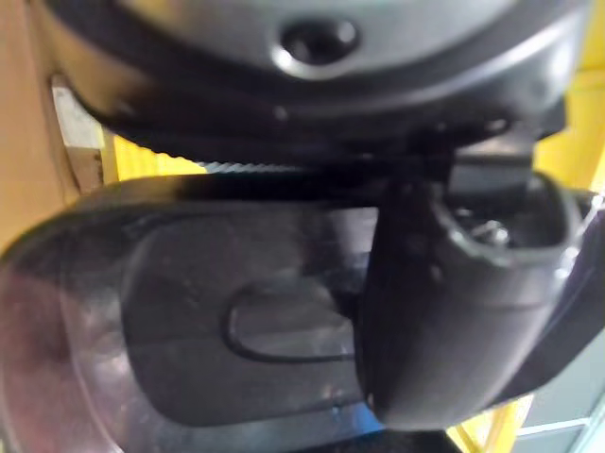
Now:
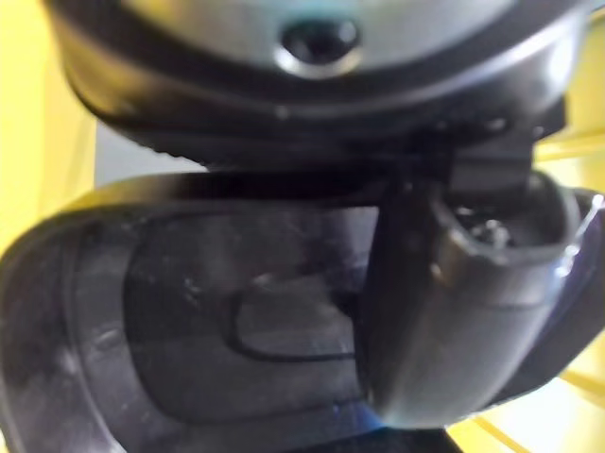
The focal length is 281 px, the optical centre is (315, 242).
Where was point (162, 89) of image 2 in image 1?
on the gripper
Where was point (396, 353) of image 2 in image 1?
on the gripper
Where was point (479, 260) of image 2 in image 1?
on the gripper
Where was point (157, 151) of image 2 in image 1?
on the gripper
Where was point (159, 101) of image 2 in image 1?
on the gripper
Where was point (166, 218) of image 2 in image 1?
on the gripper
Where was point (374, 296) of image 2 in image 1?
on the gripper
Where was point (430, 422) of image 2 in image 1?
on the gripper
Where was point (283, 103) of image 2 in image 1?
on the gripper
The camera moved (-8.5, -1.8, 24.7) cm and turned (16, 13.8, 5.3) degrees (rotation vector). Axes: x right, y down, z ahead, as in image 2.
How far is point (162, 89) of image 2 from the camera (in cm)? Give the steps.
Match in image 1: it moves with the camera, so can't triangulate
Depth by eye: about 4.1 cm
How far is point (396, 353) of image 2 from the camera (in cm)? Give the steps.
Match in image 1: it moves with the camera, so can't triangulate
Depth by eye: about 5.8 cm
